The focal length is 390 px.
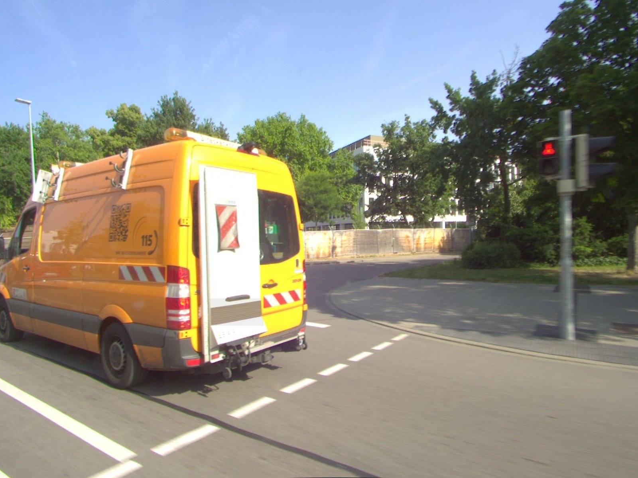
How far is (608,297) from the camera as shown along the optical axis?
9.50 meters

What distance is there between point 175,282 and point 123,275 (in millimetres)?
854

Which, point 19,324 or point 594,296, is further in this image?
point 594,296

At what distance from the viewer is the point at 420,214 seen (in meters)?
36.6

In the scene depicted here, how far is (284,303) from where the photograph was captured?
4492mm

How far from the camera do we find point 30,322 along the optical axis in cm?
585

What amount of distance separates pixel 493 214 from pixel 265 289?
70.9ft

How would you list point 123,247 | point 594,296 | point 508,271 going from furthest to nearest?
point 508,271
point 594,296
point 123,247

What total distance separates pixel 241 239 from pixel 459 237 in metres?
37.3

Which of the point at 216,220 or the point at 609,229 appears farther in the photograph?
the point at 609,229

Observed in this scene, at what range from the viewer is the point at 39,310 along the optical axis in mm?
5532

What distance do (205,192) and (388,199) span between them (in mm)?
34206

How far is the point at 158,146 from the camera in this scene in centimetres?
413

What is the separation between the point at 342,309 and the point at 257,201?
19.2ft

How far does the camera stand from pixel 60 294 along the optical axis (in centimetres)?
510

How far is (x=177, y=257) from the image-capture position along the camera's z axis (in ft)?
12.1

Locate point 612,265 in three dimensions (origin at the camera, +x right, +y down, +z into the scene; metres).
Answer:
(13.09, 1.12, 16.90)

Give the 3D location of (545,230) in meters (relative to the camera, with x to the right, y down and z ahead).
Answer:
(10.70, -0.38, 18.05)

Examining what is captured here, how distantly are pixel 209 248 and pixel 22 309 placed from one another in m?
4.14

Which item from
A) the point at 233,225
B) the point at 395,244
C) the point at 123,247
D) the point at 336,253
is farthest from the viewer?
the point at 395,244

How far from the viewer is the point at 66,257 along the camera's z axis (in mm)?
5060

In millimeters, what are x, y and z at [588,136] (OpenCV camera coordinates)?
(3978, -1454, 5645)

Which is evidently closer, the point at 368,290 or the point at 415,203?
the point at 368,290
